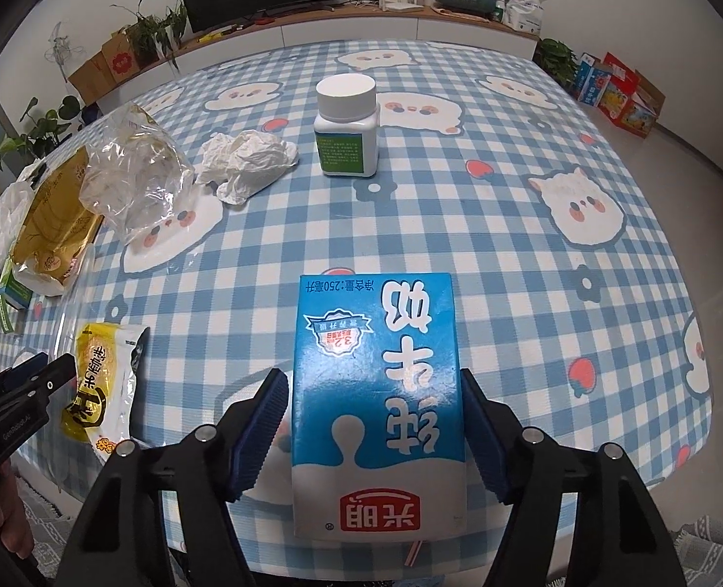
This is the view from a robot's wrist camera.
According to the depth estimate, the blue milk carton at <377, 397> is 4 inches from the camera.
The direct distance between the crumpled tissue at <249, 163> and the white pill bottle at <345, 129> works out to 3 inches.
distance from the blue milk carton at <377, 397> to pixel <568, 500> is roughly 5 inches
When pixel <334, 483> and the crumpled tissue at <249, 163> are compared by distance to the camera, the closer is pixel <334, 483>.
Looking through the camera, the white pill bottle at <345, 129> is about 7 inches away.
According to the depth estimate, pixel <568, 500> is 4 inches from the camera.
